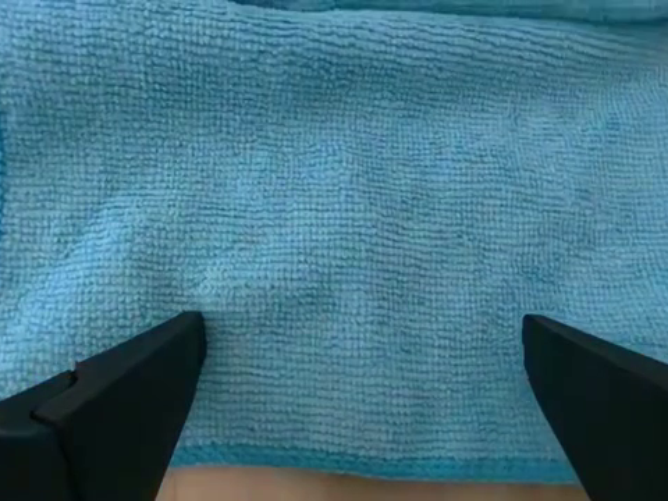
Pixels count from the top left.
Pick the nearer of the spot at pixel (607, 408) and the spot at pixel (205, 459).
spot at pixel (607, 408)

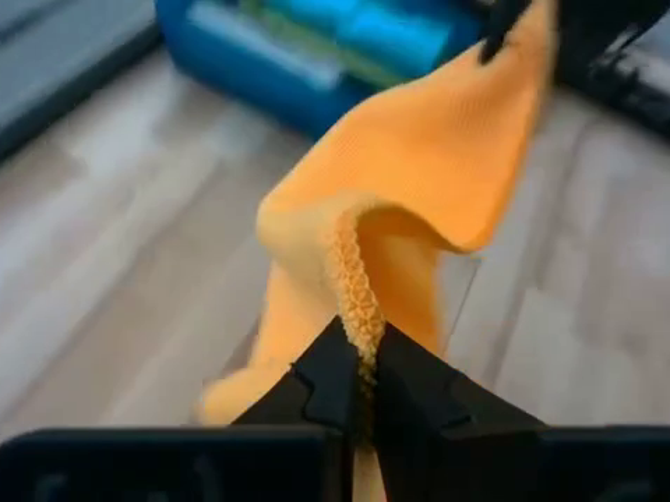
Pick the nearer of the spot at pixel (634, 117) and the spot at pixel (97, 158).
spot at pixel (97, 158)

